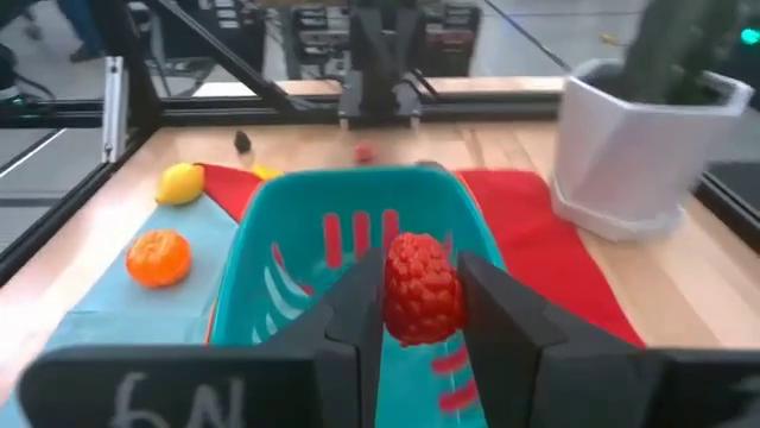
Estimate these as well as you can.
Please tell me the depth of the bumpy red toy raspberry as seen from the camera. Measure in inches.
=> 3.9 inches from the camera.
